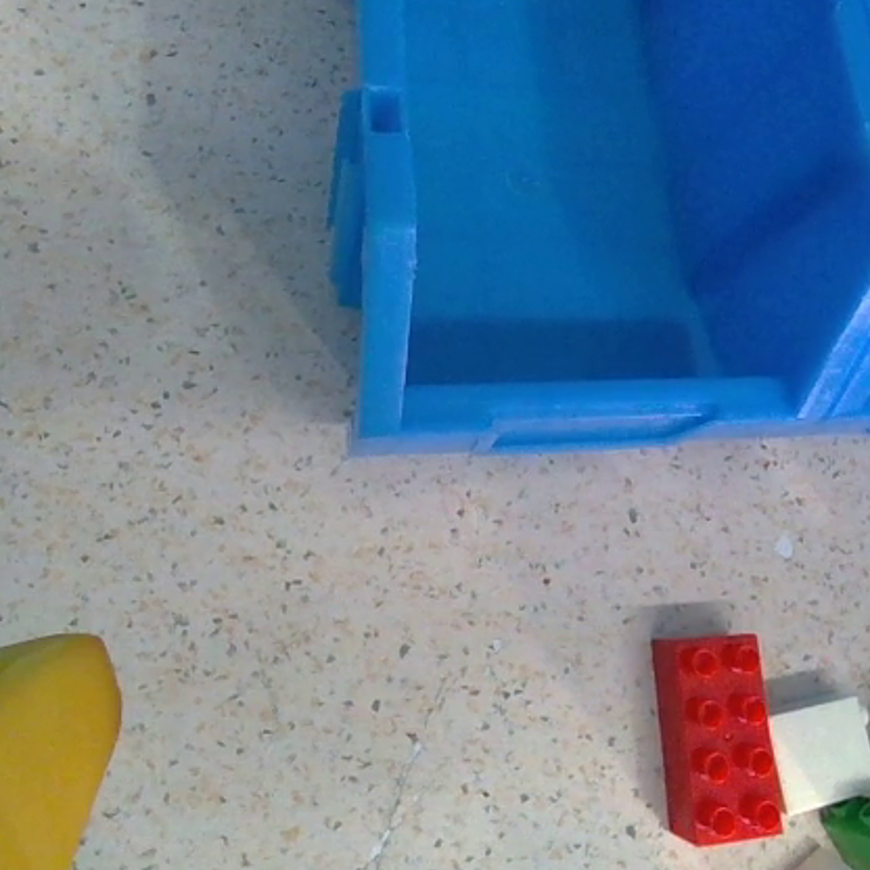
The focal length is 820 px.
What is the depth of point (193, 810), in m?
0.238
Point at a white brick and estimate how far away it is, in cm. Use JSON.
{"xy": [820, 756], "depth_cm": 27.7}
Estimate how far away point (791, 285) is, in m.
0.264
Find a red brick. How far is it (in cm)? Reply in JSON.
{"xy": [716, 735], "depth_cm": 26.6}
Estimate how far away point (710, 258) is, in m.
0.312
